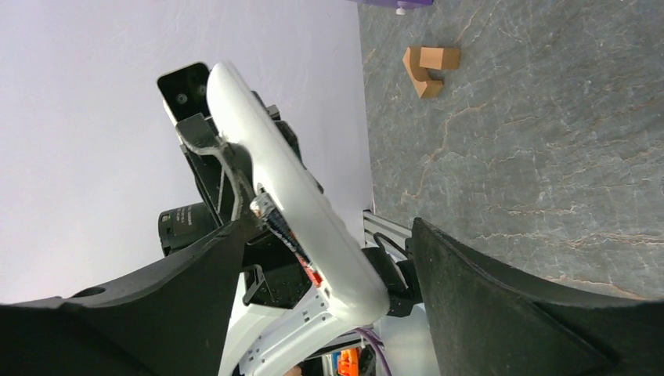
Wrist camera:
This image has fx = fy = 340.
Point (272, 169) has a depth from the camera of 0.144 m.
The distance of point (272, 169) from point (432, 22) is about 0.409 m.
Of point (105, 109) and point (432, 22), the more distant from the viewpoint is point (105, 109).
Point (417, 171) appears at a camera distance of 0.536 m.
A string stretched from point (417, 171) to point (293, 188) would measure 0.426 m.
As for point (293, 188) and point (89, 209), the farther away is point (89, 209).
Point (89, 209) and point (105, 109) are 0.190 m apart.
